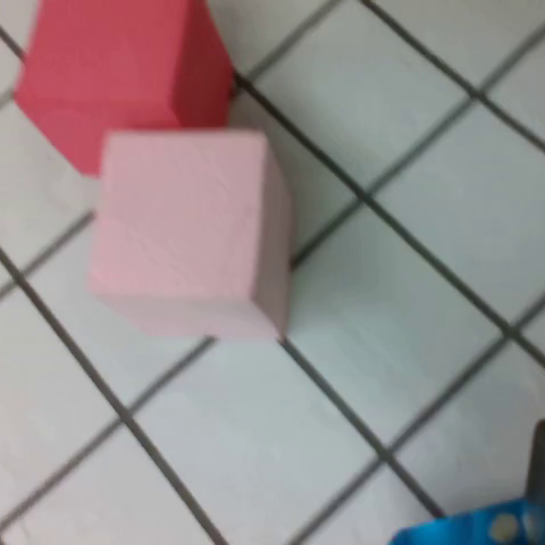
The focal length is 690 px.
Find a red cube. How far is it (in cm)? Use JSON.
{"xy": [109, 63], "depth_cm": 15.7}
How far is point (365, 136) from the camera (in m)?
0.184
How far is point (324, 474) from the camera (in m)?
0.157
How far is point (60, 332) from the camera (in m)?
0.178
